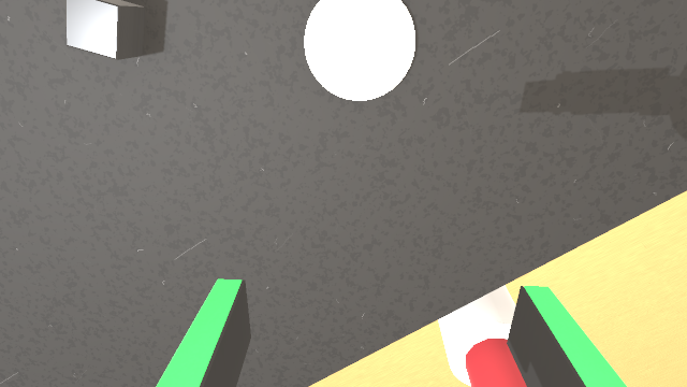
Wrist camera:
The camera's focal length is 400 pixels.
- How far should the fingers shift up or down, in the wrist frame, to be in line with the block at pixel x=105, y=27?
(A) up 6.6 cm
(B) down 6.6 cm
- (A) up 6.6 cm
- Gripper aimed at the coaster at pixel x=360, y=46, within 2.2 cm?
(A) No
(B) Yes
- (A) No
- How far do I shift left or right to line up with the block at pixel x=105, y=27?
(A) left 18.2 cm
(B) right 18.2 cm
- (A) left 18.2 cm
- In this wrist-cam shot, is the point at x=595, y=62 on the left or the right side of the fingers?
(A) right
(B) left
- (A) right
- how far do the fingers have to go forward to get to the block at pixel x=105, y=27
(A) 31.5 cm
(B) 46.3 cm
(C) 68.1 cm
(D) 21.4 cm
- (D) 21.4 cm
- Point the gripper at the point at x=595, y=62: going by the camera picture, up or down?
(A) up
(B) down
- (A) up
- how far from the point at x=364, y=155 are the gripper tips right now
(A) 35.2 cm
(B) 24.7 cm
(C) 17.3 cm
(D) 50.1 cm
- (B) 24.7 cm
